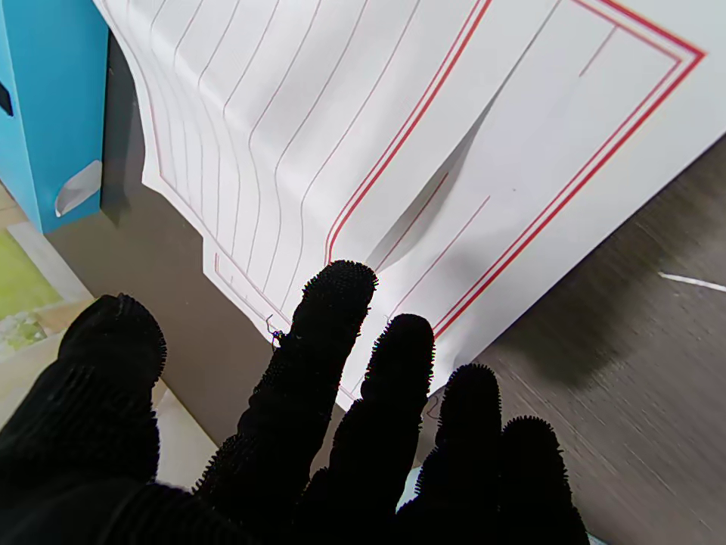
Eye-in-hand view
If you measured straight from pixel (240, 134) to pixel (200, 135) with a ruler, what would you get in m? 0.049
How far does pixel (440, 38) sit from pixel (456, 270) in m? 0.080
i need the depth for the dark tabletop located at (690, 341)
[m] 0.131
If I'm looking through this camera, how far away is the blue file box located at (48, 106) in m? 0.238
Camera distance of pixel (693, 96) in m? 0.105
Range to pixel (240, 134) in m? 0.187
